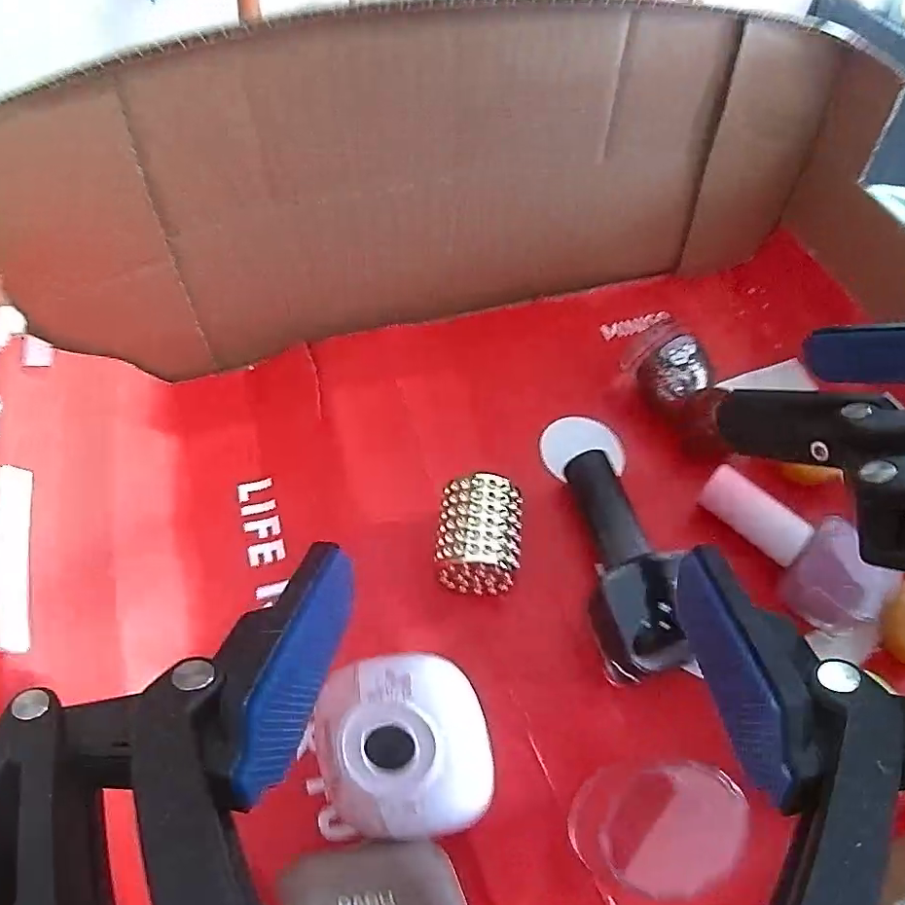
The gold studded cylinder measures 25 mm across.
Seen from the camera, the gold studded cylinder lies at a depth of 186 mm.
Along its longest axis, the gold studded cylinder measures 39 mm.
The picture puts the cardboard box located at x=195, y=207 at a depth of 170 mm.
